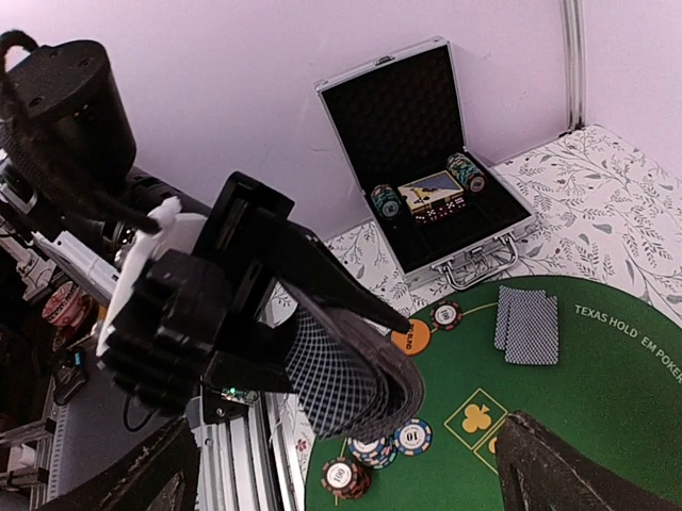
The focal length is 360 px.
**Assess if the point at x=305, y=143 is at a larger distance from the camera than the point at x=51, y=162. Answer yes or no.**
yes

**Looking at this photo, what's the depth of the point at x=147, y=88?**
43.7 cm

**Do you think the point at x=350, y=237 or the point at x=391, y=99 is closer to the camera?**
the point at x=391, y=99

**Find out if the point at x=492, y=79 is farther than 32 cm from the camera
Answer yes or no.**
yes

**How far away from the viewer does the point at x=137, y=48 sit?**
39.6 cm

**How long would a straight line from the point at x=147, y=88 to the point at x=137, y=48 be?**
6.4 cm

